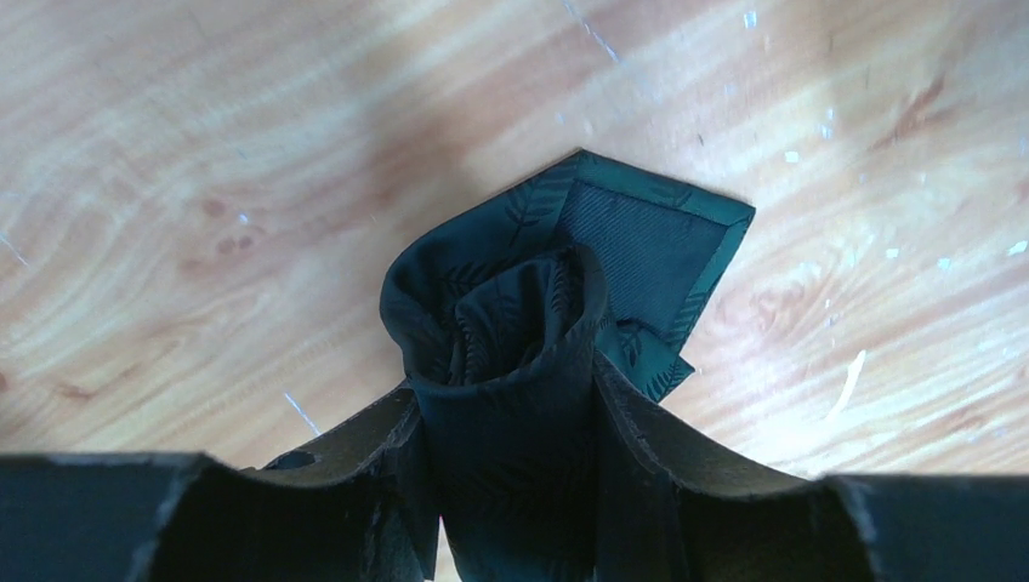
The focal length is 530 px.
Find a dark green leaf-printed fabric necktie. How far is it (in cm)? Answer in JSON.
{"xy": [573, 269], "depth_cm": 14.7}
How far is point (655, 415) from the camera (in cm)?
9.6
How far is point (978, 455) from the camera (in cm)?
22.7
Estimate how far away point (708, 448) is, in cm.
8.2
